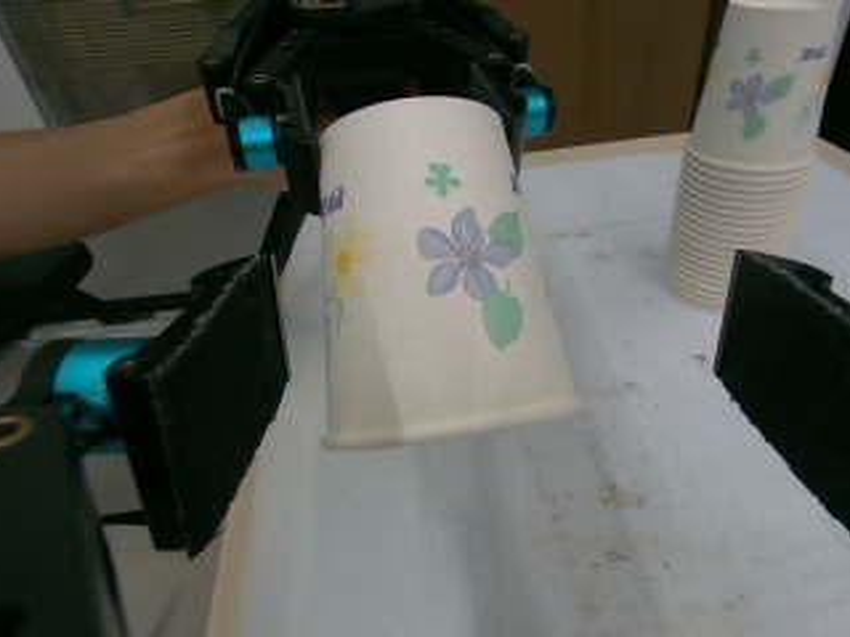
Let me know whether the paper cup near (x=447, y=356) exceeds 4 cm in width. Yes or no?
yes
How long is the paper cup near (x=447, y=356) from one end to the other, in centimetres? Round it. Answer in a sentence.
The object referred to as the paper cup near (x=447, y=356) is roughly 8 cm long.
How far back from the lens is the top cup near (x=755, y=126), in centimetres? Round it. Answer in a sentence.
The depth at the top cup near (x=755, y=126) is 32 cm.
Please tell me the depth of the paper cup near (x=447, y=356) as seen from the camera. Use centimetres. Round it. Answer in a sentence.
The distance from the camera to the paper cup near (x=447, y=356) is 13 cm.
